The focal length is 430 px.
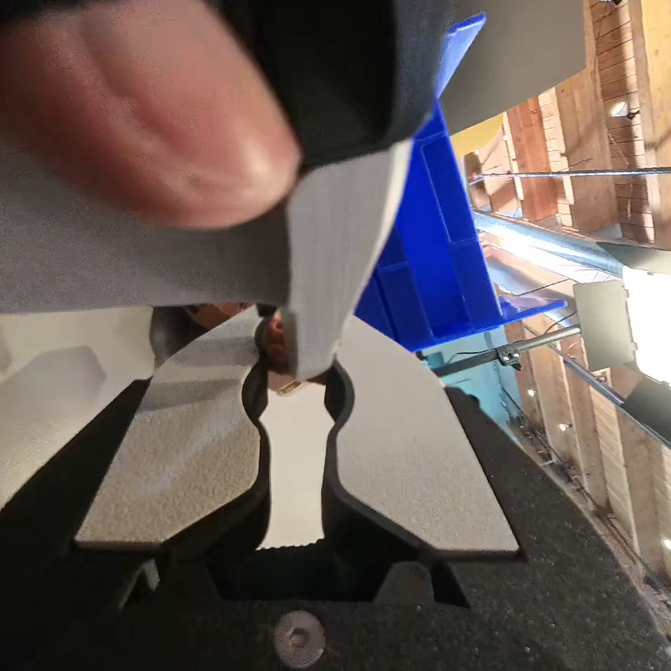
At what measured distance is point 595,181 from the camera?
442.1cm

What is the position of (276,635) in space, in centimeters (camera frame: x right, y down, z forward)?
(-0.7, 3.5, 5.0)

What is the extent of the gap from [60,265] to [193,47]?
0.031m

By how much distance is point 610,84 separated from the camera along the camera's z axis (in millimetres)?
4011

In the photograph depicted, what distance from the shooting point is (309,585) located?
12.7 centimetres

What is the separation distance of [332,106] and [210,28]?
0.012m

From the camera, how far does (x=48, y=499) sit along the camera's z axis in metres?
0.065

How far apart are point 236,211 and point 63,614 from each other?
55 millimetres

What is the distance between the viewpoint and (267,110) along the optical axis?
3.7 cm

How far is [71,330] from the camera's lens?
134 millimetres

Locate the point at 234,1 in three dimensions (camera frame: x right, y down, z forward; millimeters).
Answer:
(-8, -26, 33)

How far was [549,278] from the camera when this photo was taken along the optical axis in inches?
203.64

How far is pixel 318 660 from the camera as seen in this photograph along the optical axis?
4.8 cm

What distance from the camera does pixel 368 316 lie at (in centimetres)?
32.7

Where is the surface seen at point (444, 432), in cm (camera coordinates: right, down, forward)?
(2.1, 1.9, 8.5)
